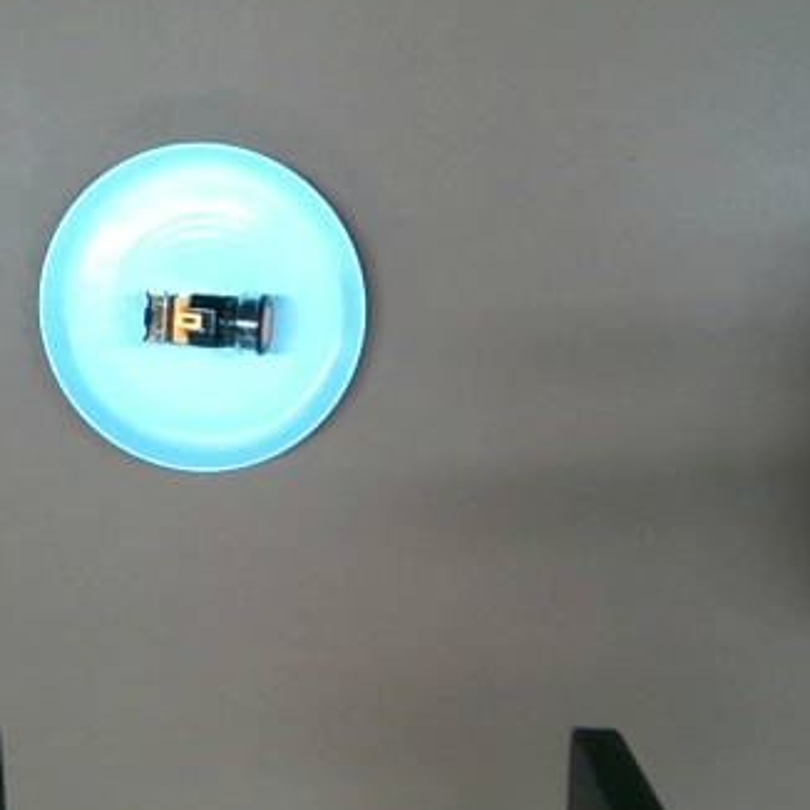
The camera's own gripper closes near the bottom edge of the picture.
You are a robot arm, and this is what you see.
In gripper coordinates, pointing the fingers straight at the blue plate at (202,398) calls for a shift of 7.4 centimetres to the left and 3.8 centimetres up.
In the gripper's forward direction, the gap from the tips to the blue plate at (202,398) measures 40.6 centimetres.
